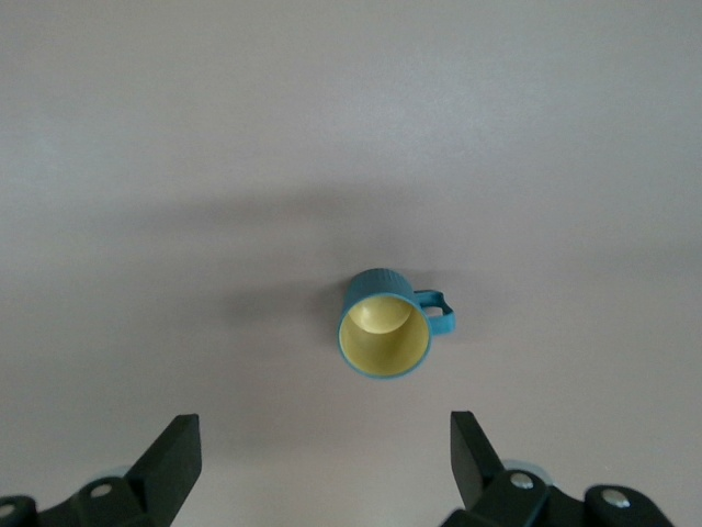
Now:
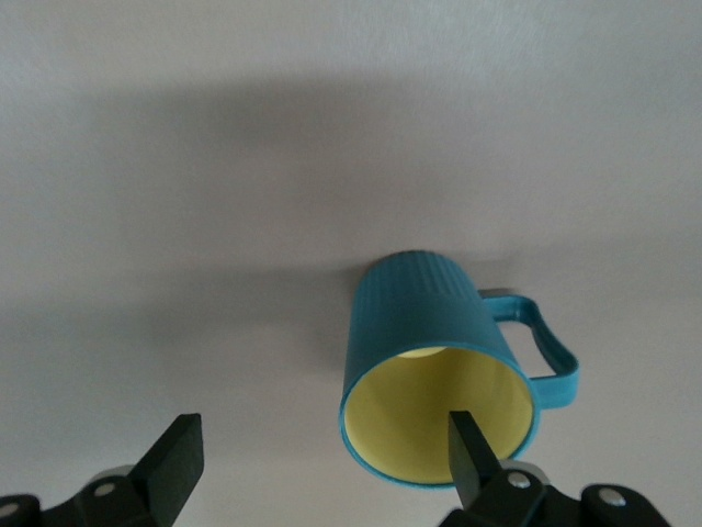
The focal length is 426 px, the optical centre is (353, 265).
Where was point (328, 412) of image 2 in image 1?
[332, 373]
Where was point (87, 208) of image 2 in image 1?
[203, 248]
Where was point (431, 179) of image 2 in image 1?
[384, 230]
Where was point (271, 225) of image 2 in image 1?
[301, 256]
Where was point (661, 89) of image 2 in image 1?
[493, 185]
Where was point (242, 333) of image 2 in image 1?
[282, 320]
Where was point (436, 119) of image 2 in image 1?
[385, 200]
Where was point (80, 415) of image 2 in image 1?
[177, 379]
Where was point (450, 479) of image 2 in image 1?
[394, 375]
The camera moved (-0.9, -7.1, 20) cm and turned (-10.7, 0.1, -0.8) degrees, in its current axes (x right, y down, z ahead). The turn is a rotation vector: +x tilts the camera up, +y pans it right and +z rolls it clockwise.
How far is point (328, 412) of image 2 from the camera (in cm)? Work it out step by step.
Same point in image 1: (332, 373)
Lens distortion: small
With the camera's turn undone = (332, 373) rotated by (10.7, -0.1, 0.8) degrees = (331, 291)
Shift in y = 291 - 412 = -121 px
Pixels from centre = 291 - 265 = 26 px
Depth = (focal length × move down - pixels from centre × move ahead) / shift = (426 × (-7.1) - 26 × 20) / (-121) = (-3024.6 - 520) / (-121) = -3544.6 / (-121) = 29.3 cm
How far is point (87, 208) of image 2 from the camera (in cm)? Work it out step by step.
Same point in image 1: (203, 248)
Lens distortion: small
With the camera's turn undone = (203, 248) rotated by (10.7, -0.1, 0.8) degrees = (199, 165)
Shift in x = 199 - 87 = 112 px
Pixels from centre = 199 - 353 = -154 px
Depth = (focal length × move right - pixels from centre × move ahead) / shift = (426 × (-0.9) - (-154) × 20) / 112 = (-383.4 - (-3080)) / 112 = 2696.6 / 112 = 24.1 cm
